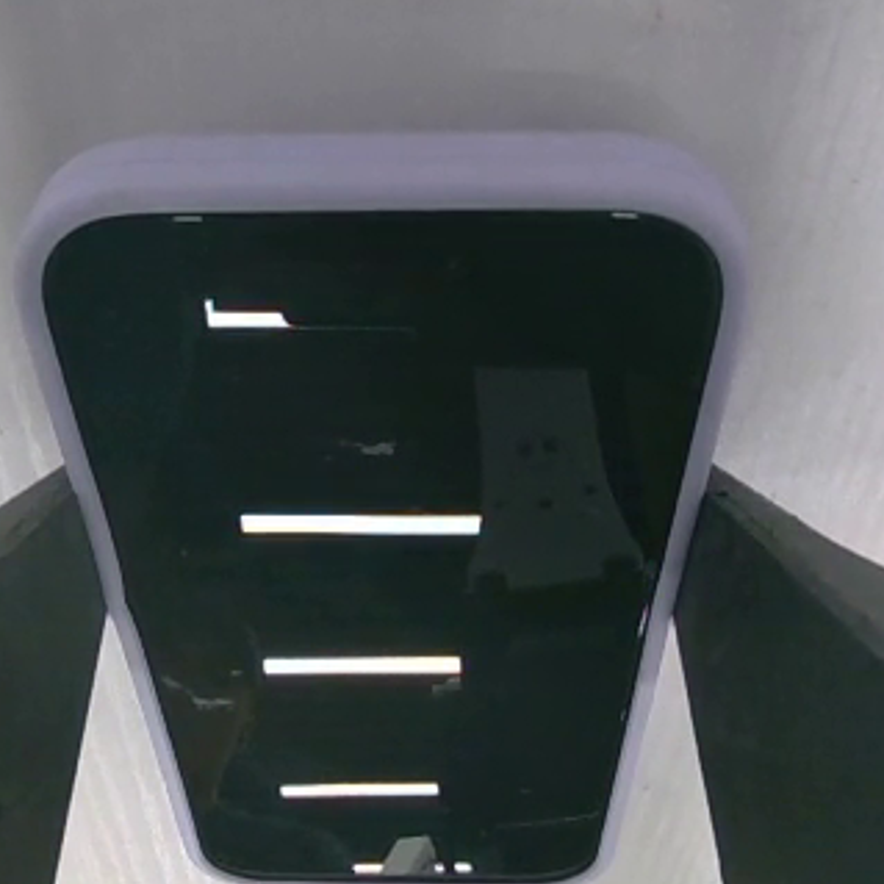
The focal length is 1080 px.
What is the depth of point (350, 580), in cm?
13.6
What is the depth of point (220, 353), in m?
0.115
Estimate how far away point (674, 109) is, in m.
0.120
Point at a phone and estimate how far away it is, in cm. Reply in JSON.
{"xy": [383, 392], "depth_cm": 11.8}
